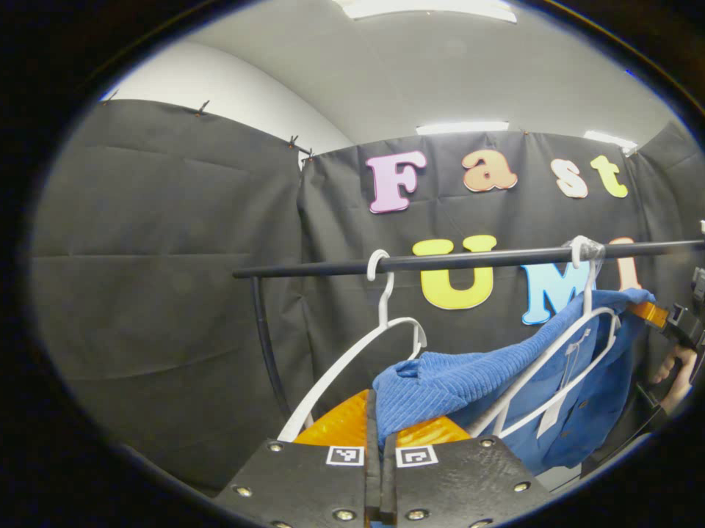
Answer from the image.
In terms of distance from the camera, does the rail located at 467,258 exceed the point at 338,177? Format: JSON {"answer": false}
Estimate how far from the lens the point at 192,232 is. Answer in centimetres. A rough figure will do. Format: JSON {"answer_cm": 69}
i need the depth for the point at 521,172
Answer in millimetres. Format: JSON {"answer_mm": 761}
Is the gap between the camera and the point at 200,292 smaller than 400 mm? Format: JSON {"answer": false}
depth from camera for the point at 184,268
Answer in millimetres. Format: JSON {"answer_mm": 640}
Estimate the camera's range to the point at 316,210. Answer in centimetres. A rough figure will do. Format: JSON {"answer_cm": 110}
